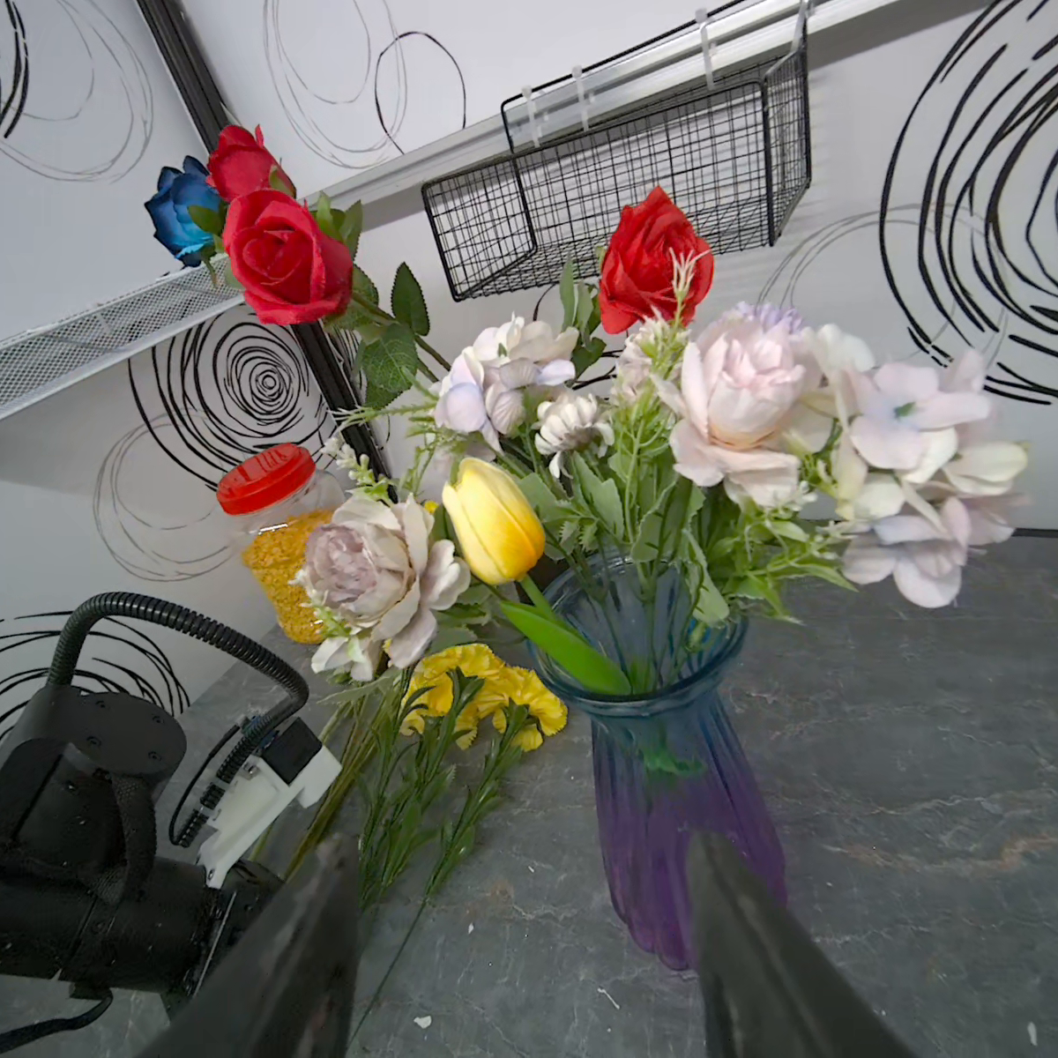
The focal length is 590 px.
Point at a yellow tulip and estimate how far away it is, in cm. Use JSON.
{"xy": [497, 526], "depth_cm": 21.7}
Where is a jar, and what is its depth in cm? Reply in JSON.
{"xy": [279, 497], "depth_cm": 63.9}
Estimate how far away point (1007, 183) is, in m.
0.445
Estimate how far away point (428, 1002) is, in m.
0.372
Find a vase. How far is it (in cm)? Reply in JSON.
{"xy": [674, 777], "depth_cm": 27.7}
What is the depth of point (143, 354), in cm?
71.2
